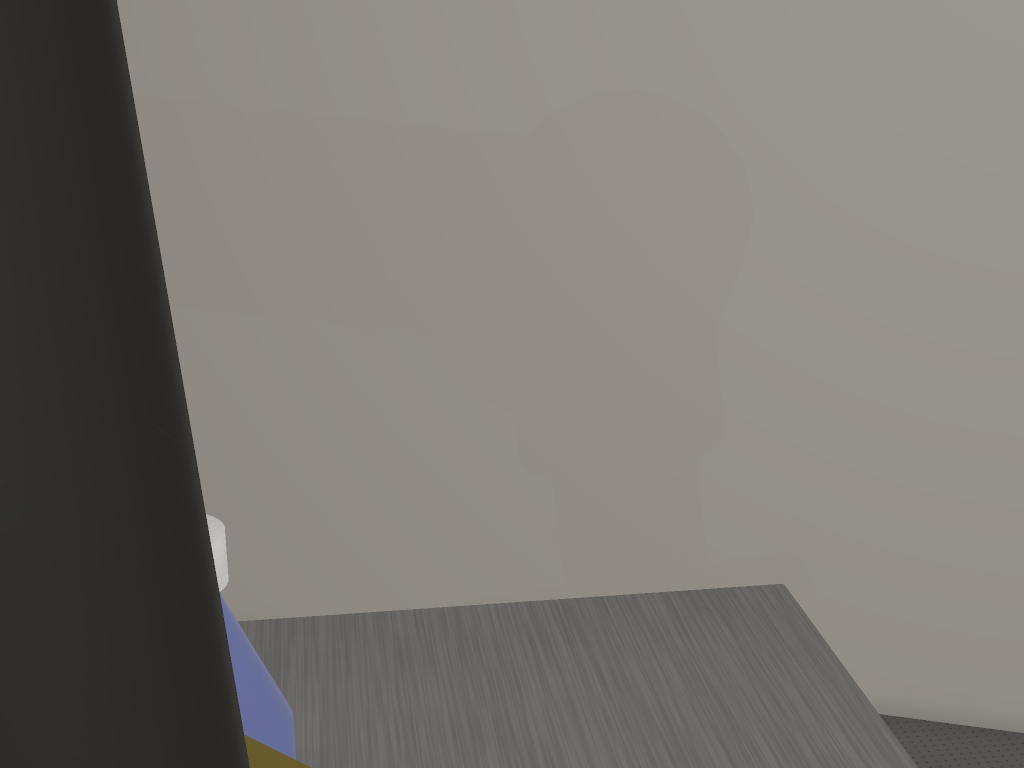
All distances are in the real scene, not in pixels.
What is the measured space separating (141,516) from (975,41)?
210.7 centimetres

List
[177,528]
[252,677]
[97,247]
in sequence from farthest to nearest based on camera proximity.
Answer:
[252,677] > [177,528] > [97,247]

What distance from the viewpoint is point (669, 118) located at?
7.657ft

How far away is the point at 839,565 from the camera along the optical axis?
8.046ft

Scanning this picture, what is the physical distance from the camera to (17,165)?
231mm

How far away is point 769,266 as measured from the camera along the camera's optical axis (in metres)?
2.352

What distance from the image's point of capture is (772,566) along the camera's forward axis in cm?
248.7

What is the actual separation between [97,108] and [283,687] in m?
0.449

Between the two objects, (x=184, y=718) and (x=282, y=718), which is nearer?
(x=184, y=718)

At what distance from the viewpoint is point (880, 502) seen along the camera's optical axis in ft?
7.885

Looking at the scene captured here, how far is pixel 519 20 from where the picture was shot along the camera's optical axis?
236.1cm

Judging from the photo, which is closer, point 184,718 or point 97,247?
point 97,247

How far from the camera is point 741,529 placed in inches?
97.83

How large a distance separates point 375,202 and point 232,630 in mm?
2175

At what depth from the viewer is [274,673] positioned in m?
0.670

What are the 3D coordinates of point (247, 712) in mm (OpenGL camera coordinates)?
(-63, -78, -371)

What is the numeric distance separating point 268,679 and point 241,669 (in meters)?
0.013

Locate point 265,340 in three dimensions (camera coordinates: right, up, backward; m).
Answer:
(-0.420, 0.074, -2.649)

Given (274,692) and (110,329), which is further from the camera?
(274,692)

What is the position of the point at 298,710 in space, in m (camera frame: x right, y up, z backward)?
(-0.088, -0.134, -0.638)

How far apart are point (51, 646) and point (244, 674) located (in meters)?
0.131

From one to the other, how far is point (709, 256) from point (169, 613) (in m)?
2.156

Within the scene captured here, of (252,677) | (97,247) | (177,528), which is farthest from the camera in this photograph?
(252,677)
